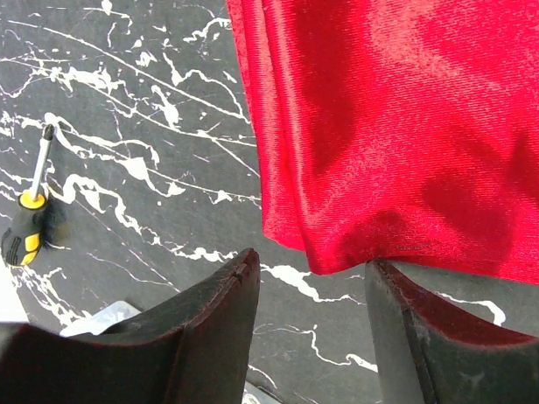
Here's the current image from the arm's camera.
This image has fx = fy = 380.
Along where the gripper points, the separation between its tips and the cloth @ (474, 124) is 1 centimeter.
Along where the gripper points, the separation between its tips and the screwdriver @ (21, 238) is 9 centimeters.
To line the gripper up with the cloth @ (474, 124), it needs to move 5 centimeters to the right.
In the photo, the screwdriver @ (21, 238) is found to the left of the gripper.
